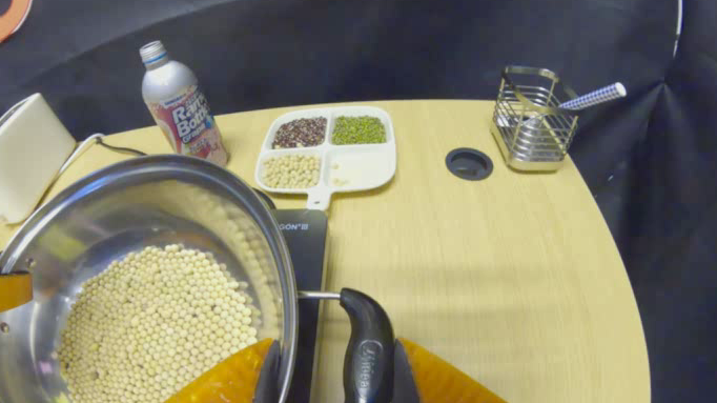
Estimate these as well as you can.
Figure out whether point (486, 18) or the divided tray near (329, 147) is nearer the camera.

divided tray near (329, 147)

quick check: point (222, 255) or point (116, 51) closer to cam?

point (222, 255)

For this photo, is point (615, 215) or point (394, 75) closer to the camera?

point (394, 75)

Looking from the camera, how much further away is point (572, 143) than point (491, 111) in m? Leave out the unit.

0.184

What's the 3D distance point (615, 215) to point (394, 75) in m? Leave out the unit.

0.693

